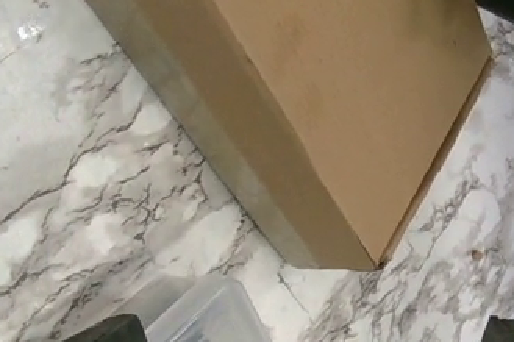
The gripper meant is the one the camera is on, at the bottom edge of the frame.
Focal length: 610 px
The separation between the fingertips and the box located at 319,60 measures one hundred fifty-three millimetres.
